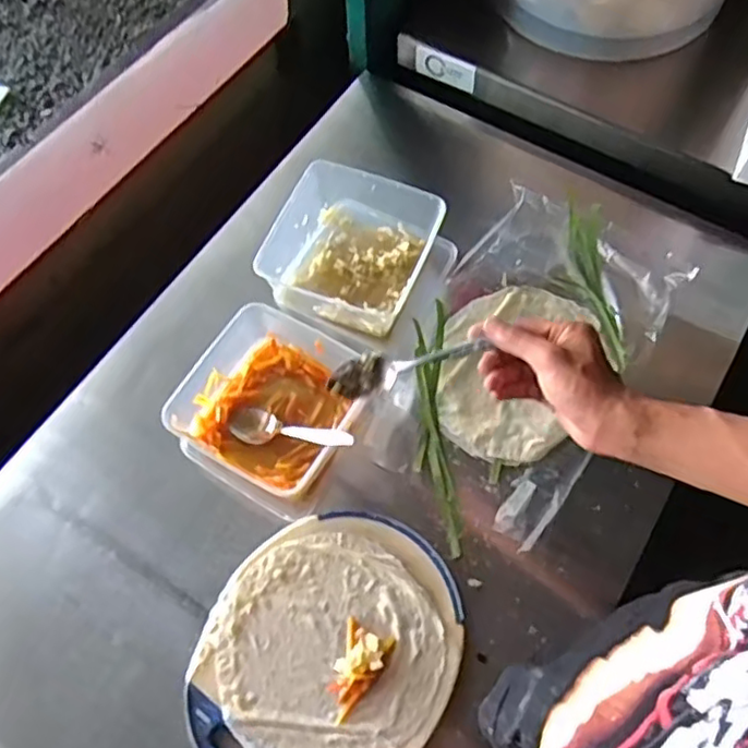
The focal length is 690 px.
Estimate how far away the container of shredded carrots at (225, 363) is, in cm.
70.7
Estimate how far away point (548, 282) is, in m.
0.74
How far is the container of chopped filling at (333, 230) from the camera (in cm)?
79.3
